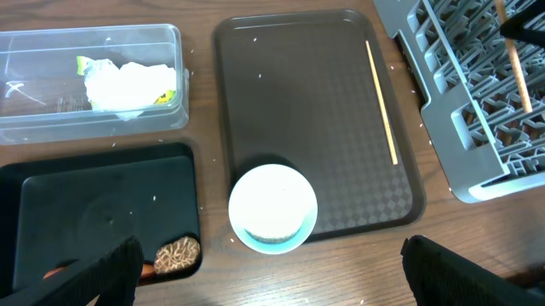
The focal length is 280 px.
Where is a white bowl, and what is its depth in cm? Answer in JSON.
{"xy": [273, 186], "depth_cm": 41.2}
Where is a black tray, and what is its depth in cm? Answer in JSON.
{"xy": [301, 120], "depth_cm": 46.6}
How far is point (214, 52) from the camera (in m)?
0.489
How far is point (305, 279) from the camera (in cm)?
39.6
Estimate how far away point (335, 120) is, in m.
0.471
